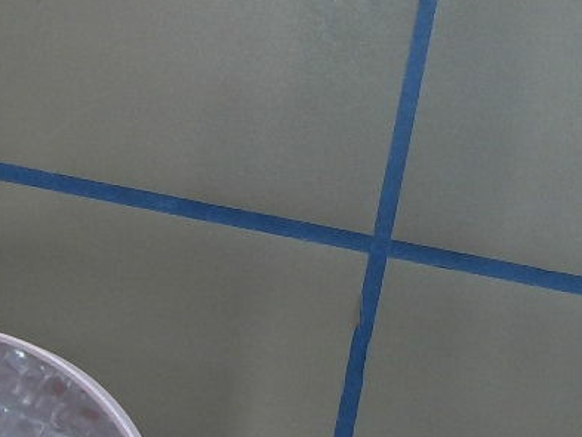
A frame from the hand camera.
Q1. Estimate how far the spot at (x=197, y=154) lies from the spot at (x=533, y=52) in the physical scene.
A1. 19.7 cm

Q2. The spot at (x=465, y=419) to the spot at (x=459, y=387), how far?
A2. 1.8 cm

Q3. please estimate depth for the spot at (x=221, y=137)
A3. 38.7 cm

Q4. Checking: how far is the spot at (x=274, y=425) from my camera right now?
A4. 37.0 cm

